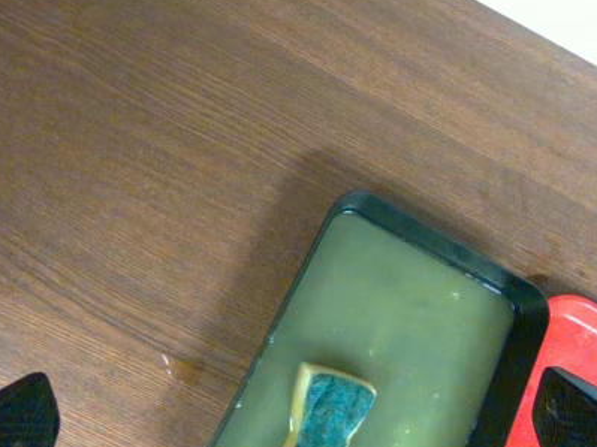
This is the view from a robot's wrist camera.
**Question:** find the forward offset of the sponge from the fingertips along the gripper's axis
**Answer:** 18.1 cm.

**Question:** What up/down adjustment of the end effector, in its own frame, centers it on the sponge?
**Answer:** Down by 19.0 cm.

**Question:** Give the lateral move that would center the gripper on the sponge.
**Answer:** Right by 2.4 cm.

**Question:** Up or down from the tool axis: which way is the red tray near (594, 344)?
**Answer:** Down.

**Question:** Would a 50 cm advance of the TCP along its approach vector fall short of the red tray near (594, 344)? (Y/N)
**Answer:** N.

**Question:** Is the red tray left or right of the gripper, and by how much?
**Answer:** Right by 25.1 cm.

